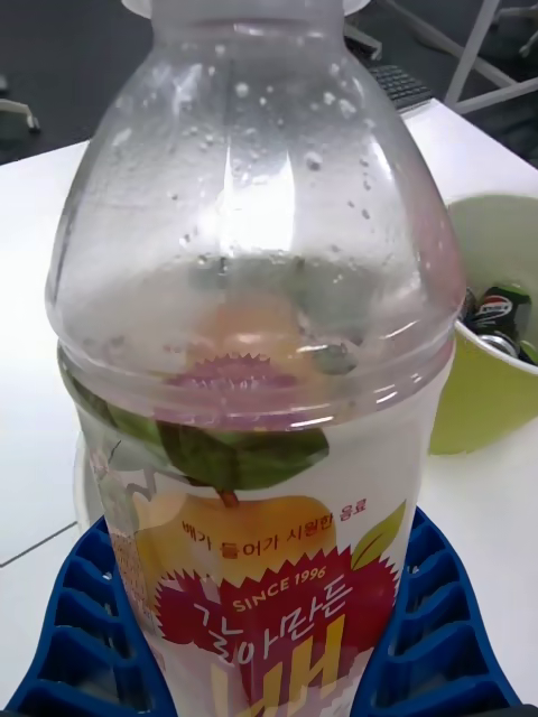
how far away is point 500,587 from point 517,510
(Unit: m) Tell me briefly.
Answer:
Approximately 0.087 m.
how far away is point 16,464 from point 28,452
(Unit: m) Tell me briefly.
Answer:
Approximately 0.016 m.
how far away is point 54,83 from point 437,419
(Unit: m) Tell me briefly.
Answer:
Approximately 2.496 m.
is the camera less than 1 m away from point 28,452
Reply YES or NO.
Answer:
YES
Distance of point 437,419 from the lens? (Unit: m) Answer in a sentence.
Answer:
Its depth is about 0.435 m.
